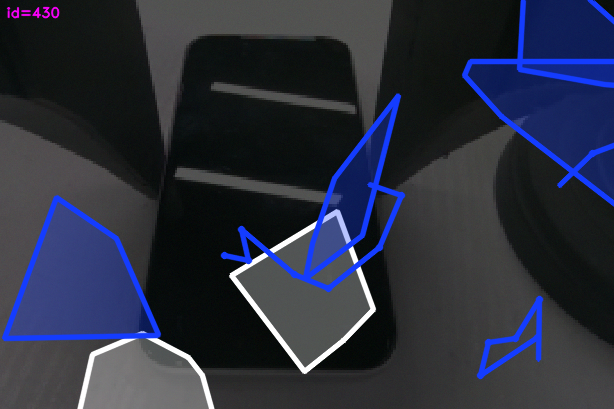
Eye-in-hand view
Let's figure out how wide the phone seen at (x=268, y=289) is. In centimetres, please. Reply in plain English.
Close to 6.9 cm.
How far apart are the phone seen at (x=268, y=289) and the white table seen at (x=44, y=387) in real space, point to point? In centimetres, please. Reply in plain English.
Roughly 6.7 cm.
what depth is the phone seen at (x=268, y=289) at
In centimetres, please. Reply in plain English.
About 12.1 cm from the camera.
